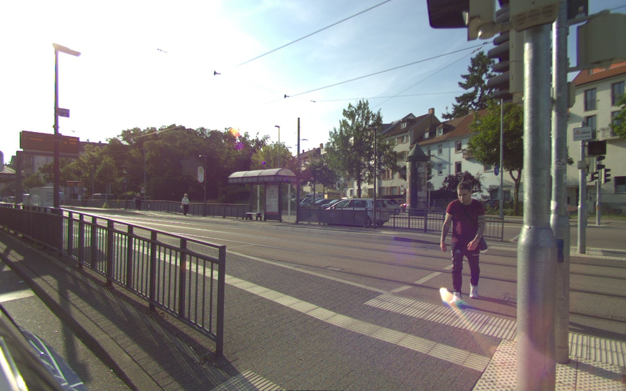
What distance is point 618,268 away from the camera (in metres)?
6.89

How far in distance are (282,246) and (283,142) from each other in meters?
39.5

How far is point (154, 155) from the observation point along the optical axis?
4436 cm

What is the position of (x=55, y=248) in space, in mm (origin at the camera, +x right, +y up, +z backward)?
(-5184, -1089, -6678)

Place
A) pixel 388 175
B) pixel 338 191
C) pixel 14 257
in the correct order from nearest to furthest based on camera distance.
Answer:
pixel 14 257 < pixel 388 175 < pixel 338 191

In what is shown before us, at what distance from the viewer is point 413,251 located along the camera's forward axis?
924cm

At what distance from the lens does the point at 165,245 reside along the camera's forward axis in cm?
787

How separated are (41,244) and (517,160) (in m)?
31.2

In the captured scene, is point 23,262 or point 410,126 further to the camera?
point 410,126

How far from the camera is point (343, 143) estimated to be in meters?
48.4

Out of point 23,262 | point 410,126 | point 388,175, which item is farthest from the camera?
point 388,175

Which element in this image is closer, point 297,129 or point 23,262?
point 23,262

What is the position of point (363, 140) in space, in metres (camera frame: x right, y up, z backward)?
(8.06, 7.61, -47.52)

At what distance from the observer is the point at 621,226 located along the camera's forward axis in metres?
15.9

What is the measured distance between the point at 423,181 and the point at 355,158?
87.2 feet

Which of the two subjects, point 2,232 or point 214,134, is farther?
point 214,134

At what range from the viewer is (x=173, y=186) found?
4880 centimetres

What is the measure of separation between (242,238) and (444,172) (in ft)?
141

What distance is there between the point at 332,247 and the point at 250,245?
2600 millimetres

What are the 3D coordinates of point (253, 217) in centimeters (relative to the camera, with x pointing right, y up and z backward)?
(-353, -146, -2111)

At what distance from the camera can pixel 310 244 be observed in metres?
10.7

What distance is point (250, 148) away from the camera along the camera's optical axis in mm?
56051

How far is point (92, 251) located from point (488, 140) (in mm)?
31665
